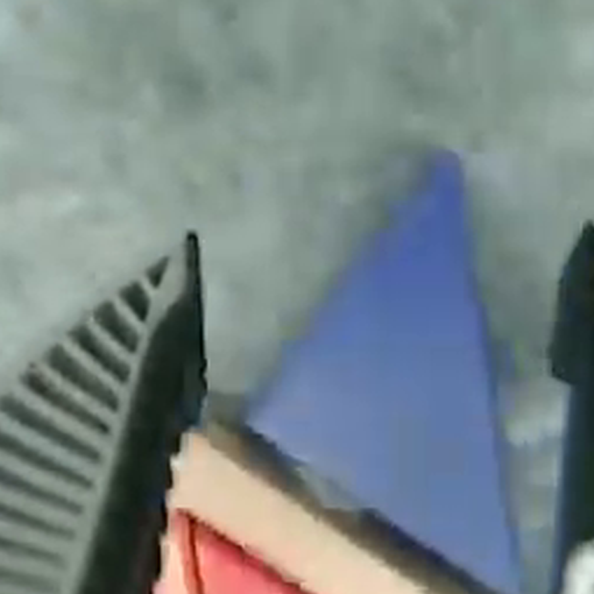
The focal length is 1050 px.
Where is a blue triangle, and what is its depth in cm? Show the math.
Pixel: (378, 401)
Edges: (246, 415), (493, 378)
Span in the image = sqrt((493 - 246)^2 + (415 - 378)^2) = 250 px
True span: about 3.5 cm
Depth = focal length * true span / span in the image = 1050 * 3.5 / 250 = 14.7 cm
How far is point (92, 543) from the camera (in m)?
0.083
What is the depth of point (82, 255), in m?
0.148
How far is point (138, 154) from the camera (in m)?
0.145
